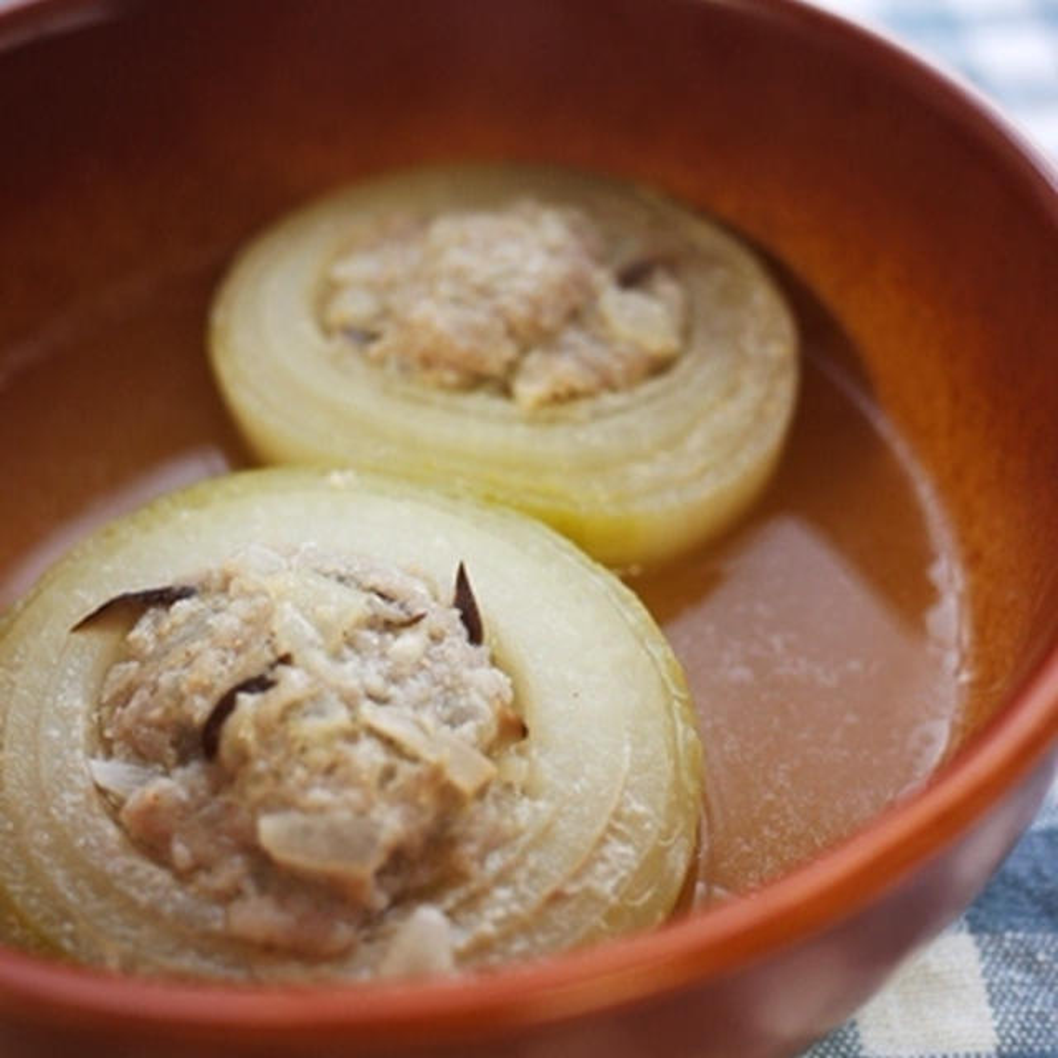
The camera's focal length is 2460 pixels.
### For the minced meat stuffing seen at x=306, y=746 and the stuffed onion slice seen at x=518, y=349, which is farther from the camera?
the stuffed onion slice

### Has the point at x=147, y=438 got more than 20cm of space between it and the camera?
yes

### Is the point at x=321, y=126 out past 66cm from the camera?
no

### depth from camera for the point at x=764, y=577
approximately 31.0cm

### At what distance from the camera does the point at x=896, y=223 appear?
approximately 32.5cm

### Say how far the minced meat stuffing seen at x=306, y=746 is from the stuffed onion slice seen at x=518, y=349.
approximately 7.5cm

